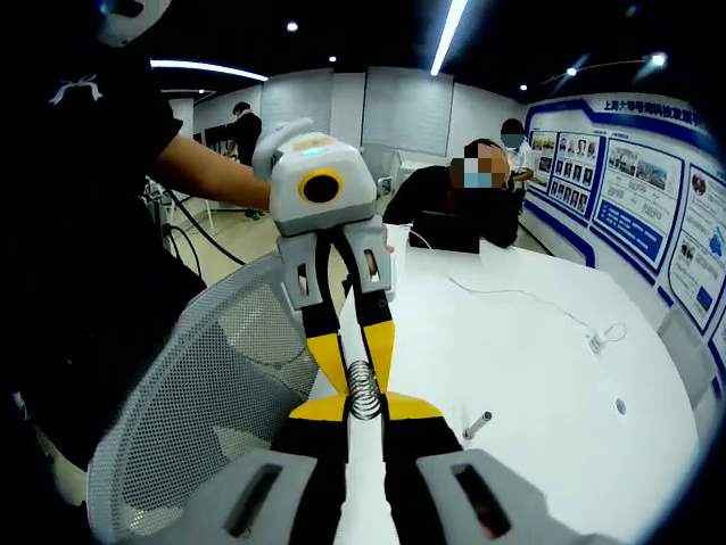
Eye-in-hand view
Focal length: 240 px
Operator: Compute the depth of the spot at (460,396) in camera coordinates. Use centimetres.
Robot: That's 28.7 cm.
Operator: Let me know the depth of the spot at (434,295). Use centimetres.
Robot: Around 49.4 cm.
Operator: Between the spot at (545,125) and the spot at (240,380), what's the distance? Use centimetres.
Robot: ~465.1 cm
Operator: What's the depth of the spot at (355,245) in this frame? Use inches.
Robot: Looks like 6.9 in.
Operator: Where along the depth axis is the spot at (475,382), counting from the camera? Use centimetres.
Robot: About 30.6 cm from the camera.
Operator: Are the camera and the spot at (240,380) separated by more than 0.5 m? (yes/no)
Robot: No
